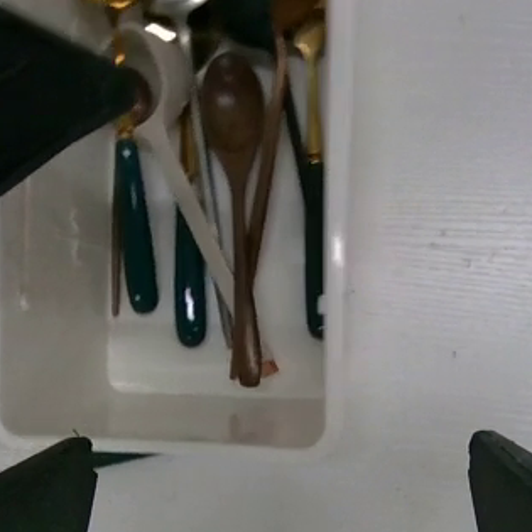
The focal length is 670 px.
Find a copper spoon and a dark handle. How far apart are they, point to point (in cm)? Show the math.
Copper spoon: at (230, 95), depth: about 31.5 cm
Dark handle: at (129, 198), depth: about 33.7 cm
Difference across the image: about 6.9 cm
Depth difference = 33.7 - 31.5 = 2.2 cm
Total distance = sqrt(difference across the image^2 + depth difference^2) = sqrt(6.9^2 + 2.2^2) = 7.2 cm
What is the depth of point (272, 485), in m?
0.34
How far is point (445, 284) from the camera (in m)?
0.32
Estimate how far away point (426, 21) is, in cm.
32.0
